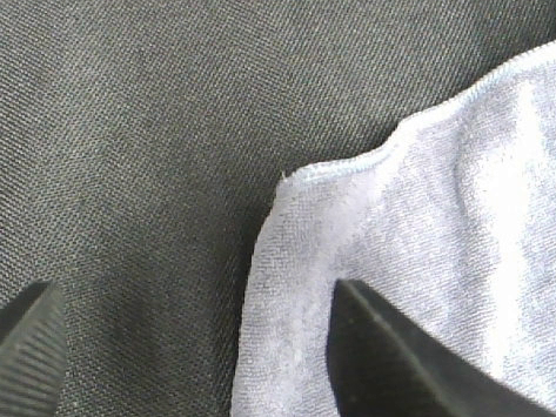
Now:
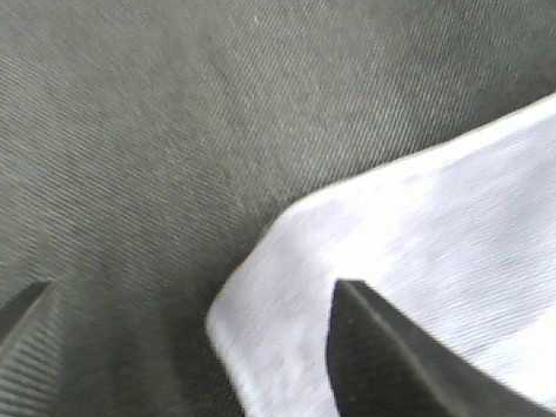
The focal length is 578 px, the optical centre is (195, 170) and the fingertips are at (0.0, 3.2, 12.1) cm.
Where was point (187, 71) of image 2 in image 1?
out of view
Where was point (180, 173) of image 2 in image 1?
[245, 72]
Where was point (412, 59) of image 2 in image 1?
out of view
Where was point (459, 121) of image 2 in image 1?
[525, 24]
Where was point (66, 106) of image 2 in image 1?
[134, 3]
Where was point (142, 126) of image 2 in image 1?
[207, 24]
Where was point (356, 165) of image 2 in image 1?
[418, 66]
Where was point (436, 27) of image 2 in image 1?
out of view
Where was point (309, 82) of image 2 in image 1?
out of view
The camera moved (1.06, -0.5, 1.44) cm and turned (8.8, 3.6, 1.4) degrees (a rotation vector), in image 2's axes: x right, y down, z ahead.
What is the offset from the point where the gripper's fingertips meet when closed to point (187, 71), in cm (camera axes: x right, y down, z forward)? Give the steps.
Match in image 1: out of view, so can't triangulate
Depth ≈ 24.8 cm
Right of the camera = (x - centre x) × depth / focal length = (187 - 195) × 24.8 / 578 = -0.3 cm
Down from the camera = (y - centre y) × depth / focal length = (71 - 170) × 24.8 / 578 = -4.2 cm
Offset = (right, down, depth) - fingertips = (-0.3, -4.2, 24.8) - (0.0, 3.2, 12.1) = (-0.3, -7.4, 12.7) cm
If I closed now, would that point be between the fingertips? no
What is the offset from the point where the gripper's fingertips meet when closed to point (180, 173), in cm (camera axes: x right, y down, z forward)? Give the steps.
Match in image 1: (245, 72)
Lens distortion: small
Corrected for the turn = (245, 72) rotated by (-8.8, -3.6, -1.4) degrees = (207, 161)
Shift in x = 207 - 180 = 27 px
Pixels from centre = 207 - 195 = 12 px
Depth = (focal length × move right - pixels from centre × move ahead) / shift = (578 × 1.06 - 12 × 1.44) / 27 = (612.68 - 17.28) / 27 = 595.4 / 27 = 22.1 cm
Right of the camera = (x - centre x) × depth / focal length = (180 - 195) × 22.1 / 578 = -0.6 cm
Down from the camera = (y - centre y) × depth / focal length = (173 - 170) × 22.1 / 578 = 0.1 cm
Offset = (right, down, depth) - fingertips = (-0.6, 0.1, 22.1) - (0.0, 3.2, 12.1) = (-0.6, -3.1, 10.0) cm
If I closed now, would that point be between the fingertips? no
